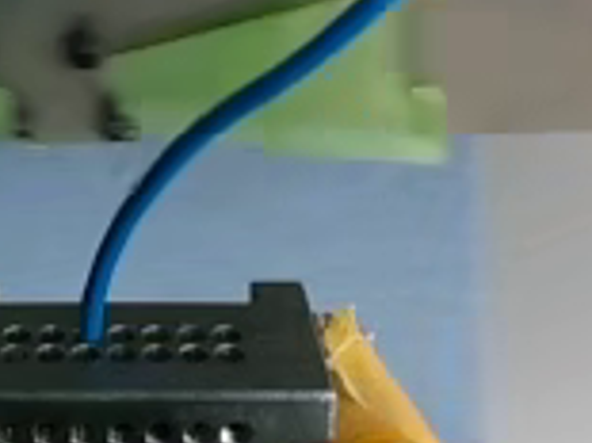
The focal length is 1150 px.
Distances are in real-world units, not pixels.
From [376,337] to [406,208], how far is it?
0.070 meters

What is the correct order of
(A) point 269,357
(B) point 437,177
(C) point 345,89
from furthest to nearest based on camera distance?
(B) point 437,177 > (C) point 345,89 > (A) point 269,357

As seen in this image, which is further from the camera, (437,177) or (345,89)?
(437,177)

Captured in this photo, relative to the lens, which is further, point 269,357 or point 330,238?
point 330,238

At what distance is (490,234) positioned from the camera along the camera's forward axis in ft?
1.374

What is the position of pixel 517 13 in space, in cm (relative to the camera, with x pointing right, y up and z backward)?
(5.0, 4.8, -27.6)

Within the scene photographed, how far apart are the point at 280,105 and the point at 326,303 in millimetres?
156

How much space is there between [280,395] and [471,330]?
1.130ft

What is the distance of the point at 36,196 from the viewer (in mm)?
389

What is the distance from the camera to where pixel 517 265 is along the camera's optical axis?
1.412 feet

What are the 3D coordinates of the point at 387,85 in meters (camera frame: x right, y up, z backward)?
(0.022, 0.033, -0.289)

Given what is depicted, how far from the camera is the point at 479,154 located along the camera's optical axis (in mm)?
390

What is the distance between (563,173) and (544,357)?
102 millimetres

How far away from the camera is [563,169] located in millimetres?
395

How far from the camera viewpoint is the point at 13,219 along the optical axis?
395 mm

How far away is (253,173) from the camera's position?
0.388 meters

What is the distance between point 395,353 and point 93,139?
0.180m

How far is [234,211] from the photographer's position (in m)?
0.400

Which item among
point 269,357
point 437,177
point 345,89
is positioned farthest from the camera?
point 437,177

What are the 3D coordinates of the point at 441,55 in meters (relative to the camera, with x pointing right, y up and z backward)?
(0.035, 0.041, -0.290)

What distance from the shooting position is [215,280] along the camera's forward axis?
1.395 feet

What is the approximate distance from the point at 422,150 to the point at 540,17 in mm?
49

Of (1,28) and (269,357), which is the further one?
(1,28)
